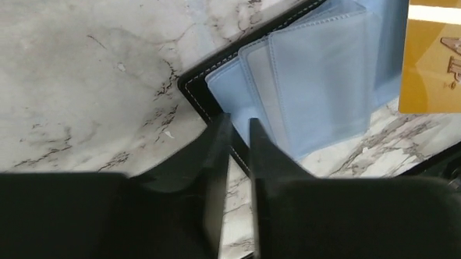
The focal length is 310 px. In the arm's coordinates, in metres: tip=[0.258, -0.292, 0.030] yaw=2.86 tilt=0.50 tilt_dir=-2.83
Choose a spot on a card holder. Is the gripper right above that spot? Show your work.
Card holder: at (195, 86)
Spot straight below the gripper: (230, 114)
Error right in the image ~ -0.015 m
Error up in the image ~ 0.020 m
Image right, in the arm's axes = (cos(yaw), sin(yaw)) = (cos(2.86), sin(2.86)) = (-0.961, 0.278)
Image up, in the arm's axes = (-sin(yaw), cos(yaw)) = (-0.278, -0.961)
Move = error right * image right + error up * image up = -0.015 * (-0.961, 0.278) + 0.020 * (-0.278, -0.961) = (0.009, -0.023) m
Goal = tip + move = (0.258, -0.292) + (0.009, -0.023) = (0.267, -0.315) m
Length of the move = sqrt(0.009**2 + (-0.023)**2) = 0.025 m
Lined up (within 0.02 m)? 0.025 >= 0.02, so no
